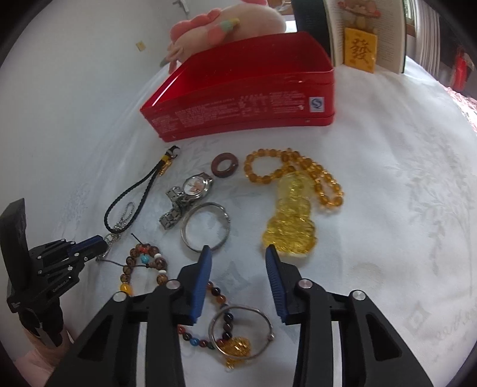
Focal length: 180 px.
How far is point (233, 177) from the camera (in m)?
0.184
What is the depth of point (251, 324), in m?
0.116
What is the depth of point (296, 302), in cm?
6.8
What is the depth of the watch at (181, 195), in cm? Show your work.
Actual size: about 2.7 cm
Opposite edges: (173, 187), (191, 206)
Size in pixels = sqrt((191 - 173)^2 + (206 - 187)^2) = 26 px
Distance = focal length * actual size / size in pixels = 180 * 2.7 / 26 = 18.7 cm
